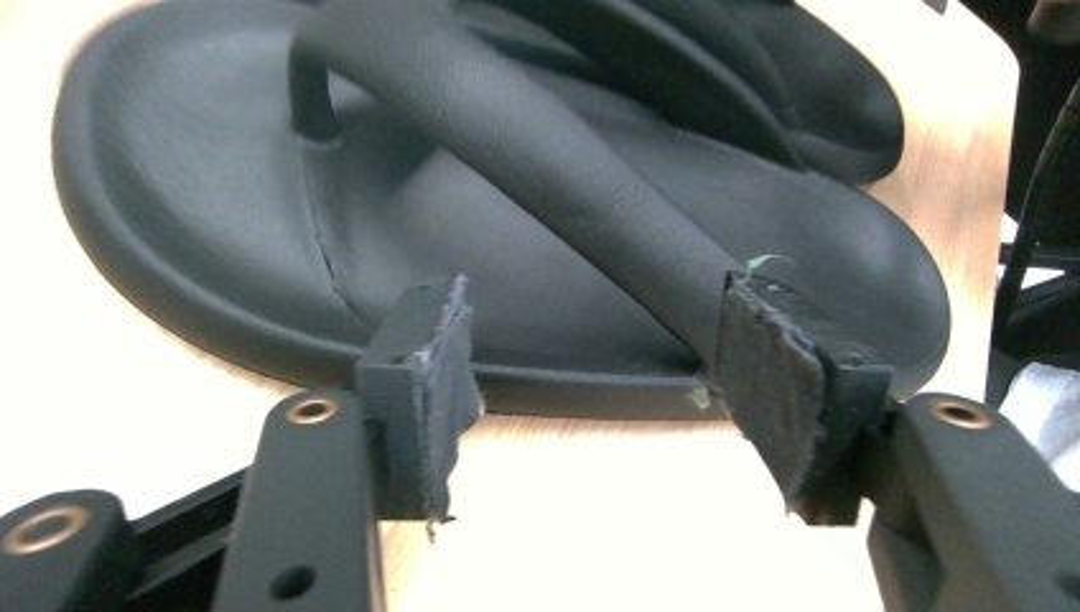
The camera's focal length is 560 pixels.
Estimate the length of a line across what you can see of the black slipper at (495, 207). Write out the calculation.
True size ≈ 30.5 cm
Endpoints: (53, 155), (931, 259)
Size in pixels = √((931 − 53)² + (259 − 155)²) = 884 px
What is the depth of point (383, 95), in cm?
12.0
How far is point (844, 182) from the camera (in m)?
0.24
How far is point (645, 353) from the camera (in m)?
0.17
